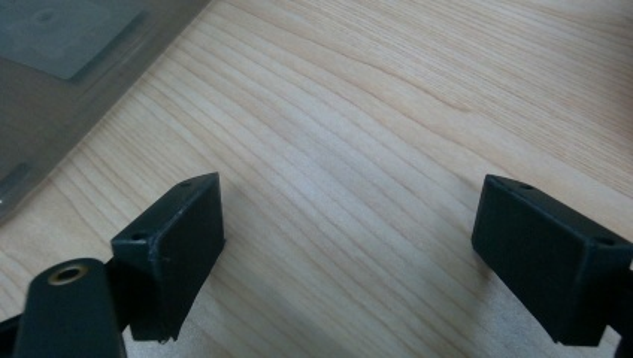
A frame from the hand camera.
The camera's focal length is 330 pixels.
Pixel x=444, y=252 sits 0.100 meters from the camera.
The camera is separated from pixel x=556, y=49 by 0.141 meters.
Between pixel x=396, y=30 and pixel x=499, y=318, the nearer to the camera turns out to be pixel x=499, y=318.
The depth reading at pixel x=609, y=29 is 0.147 meters.
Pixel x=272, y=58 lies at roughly 0.139 meters from the camera.
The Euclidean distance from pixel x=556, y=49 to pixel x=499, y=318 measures 0.121 meters.
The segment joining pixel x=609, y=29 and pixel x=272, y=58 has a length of 0.153 meters.
